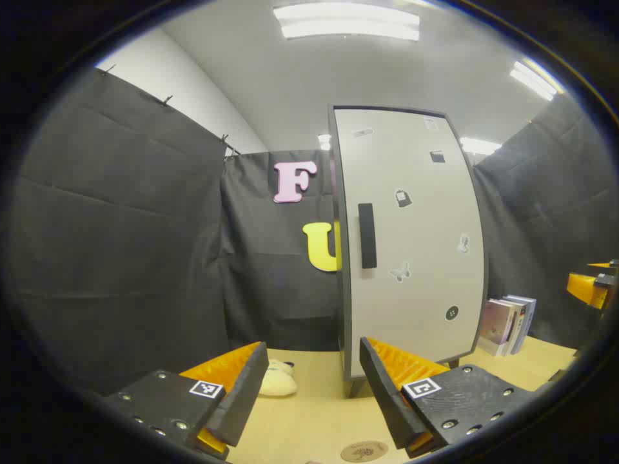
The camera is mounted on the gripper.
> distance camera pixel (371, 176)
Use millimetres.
475 millimetres
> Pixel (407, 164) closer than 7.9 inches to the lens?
no
